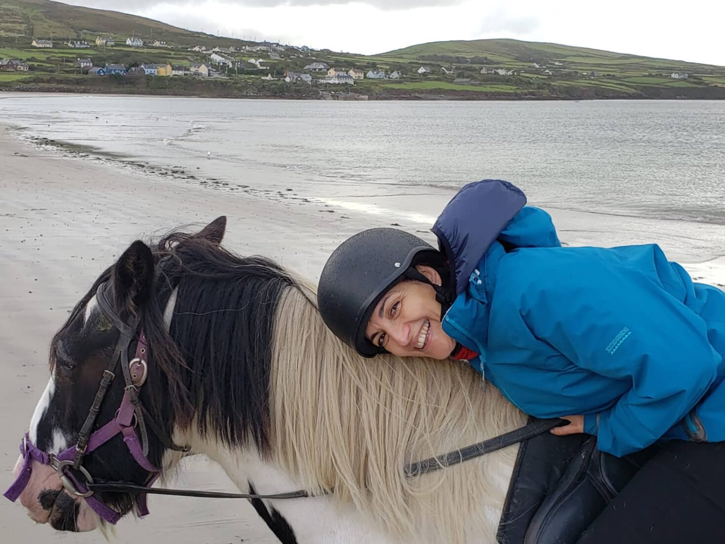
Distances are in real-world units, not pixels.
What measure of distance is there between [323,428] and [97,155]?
22.2 meters

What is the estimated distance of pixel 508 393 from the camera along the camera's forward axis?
184 cm

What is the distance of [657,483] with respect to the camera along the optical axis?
67.6 inches

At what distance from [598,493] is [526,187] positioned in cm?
1889

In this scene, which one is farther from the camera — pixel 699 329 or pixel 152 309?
pixel 152 309

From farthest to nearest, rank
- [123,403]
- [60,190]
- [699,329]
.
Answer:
[60,190]
[123,403]
[699,329]

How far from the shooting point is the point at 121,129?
36.8 meters

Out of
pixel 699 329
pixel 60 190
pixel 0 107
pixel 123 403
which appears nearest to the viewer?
pixel 699 329

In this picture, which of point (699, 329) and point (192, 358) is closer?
point (699, 329)

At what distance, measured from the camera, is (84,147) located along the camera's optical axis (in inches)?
956

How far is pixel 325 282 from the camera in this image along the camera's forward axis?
180cm

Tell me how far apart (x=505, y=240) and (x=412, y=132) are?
158ft

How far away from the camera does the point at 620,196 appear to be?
1791 centimetres

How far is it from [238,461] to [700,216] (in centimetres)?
1499

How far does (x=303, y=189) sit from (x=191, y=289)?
47.8 feet

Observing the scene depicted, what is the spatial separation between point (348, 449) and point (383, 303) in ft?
1.57

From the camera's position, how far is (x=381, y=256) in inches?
70.4

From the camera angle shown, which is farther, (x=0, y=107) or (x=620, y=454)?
(x=0, y=107)

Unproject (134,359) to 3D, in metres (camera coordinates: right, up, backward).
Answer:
(-0.71, -0.27, -1.91)

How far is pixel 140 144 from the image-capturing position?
27.8 meters

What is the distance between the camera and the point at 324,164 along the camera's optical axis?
24.2 m

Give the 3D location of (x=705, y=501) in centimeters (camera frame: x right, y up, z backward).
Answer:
(94, -63, -167)

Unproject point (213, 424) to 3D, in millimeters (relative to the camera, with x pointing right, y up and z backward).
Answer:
(-488, -498, -1999)
